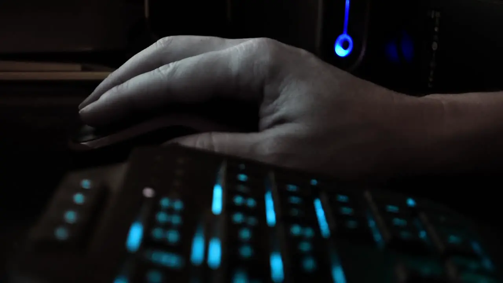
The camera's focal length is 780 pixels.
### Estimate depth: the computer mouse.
38.7 centimeters

